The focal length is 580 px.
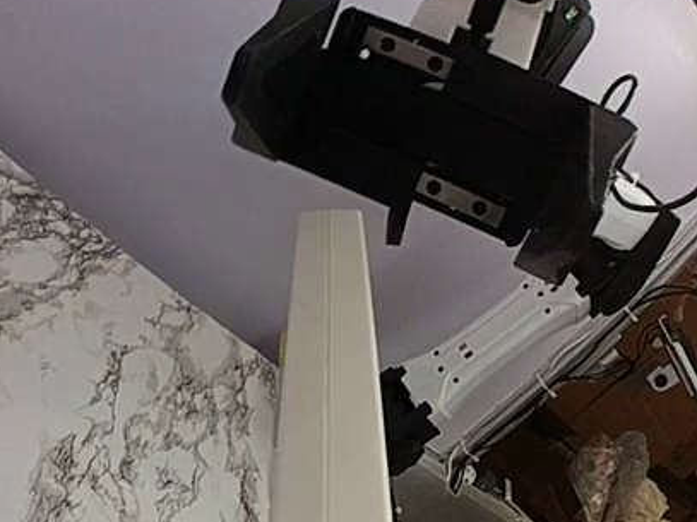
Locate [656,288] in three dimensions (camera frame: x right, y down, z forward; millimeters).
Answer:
(438, 39, 744)

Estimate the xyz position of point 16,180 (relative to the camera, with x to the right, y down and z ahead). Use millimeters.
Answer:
(-384, -94, 590)

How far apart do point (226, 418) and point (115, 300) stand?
0.560ft

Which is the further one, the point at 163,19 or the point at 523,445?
the point at 523,445

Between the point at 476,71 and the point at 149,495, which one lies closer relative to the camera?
the point at 476,71

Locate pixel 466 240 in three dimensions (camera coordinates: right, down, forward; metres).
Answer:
(0.149, -0.026, 0.719)

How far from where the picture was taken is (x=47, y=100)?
2.089ft

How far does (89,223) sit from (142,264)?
3.76 inches

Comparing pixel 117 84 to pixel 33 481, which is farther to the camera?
pixel 117 84

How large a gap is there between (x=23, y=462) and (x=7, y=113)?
491mm

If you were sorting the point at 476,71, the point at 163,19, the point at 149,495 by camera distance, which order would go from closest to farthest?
1. the point at 476,71
2. the point at 149,495
3. the point at 163,19

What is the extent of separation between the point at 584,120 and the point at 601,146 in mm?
28

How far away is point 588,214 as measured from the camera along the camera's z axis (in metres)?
0.14

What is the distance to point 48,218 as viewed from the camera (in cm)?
58.8

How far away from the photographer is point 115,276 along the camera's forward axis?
610 millimetres

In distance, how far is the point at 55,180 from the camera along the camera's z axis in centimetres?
67.1

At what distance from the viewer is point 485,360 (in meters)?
0.53

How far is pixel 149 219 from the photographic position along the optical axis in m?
0.70

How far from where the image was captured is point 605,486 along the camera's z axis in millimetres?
1816

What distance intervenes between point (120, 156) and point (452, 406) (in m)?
0.48

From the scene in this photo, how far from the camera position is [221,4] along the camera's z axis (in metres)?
0.61

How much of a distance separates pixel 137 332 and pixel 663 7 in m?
0.74

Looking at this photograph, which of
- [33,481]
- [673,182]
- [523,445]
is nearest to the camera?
[33,481]
